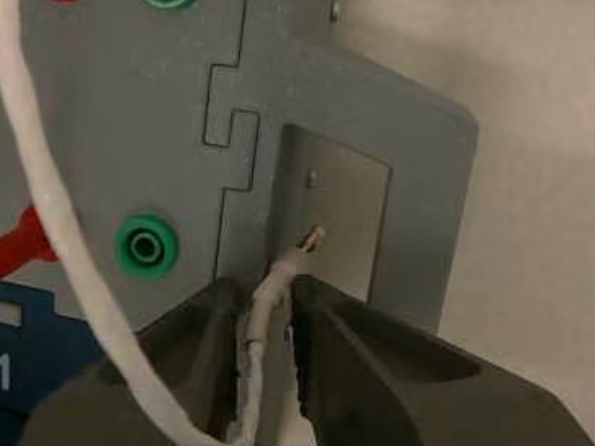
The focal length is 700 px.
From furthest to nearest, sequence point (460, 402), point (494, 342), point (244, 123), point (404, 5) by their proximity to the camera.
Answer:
point (494, 342) > point (404, 5) > point (244, 123) > point (460, 402)

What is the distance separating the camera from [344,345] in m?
0.105

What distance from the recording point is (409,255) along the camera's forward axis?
0.144 meters

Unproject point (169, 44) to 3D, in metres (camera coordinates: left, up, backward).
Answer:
(0.026, 0.036, -0.138)

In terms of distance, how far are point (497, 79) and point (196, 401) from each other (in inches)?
6.42

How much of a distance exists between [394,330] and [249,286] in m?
0.049

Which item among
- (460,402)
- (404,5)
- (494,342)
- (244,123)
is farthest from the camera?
(494,342)

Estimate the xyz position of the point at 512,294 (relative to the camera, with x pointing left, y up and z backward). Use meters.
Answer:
(-0.068, -0.023, -0.234)

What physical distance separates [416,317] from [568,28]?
4.39 inches

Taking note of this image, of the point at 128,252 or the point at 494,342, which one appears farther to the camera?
the point at 494,342

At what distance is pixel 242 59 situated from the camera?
137 mm

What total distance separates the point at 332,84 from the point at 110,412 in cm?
8.0

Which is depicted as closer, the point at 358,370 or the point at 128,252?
the point at 358,370

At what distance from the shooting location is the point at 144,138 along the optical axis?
0.476 feet

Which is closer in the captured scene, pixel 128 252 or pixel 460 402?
pixel 460 402

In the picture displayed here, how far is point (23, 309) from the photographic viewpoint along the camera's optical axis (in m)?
0.163

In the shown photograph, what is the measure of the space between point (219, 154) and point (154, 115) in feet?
0.053

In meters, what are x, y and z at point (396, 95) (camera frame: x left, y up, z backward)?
(-0.019, 0.025, -0.135)

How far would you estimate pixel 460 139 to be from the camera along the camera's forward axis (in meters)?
0.136

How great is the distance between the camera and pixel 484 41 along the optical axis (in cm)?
21.2

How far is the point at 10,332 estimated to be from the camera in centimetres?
16.6

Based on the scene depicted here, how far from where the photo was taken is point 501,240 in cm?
22.9

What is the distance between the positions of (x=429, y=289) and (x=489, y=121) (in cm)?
9.2
